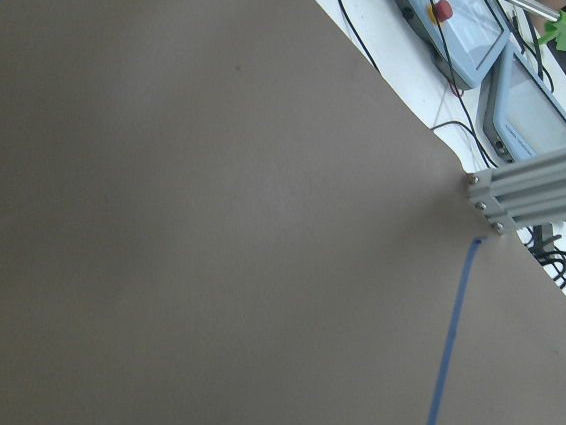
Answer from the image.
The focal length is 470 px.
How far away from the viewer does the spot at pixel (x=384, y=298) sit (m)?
0.352
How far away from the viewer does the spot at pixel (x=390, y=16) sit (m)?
0.645
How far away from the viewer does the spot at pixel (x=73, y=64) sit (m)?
0.241
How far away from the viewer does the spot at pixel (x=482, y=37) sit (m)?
0.755
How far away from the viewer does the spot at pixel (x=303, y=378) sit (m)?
0.288
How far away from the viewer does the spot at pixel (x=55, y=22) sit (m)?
0.240
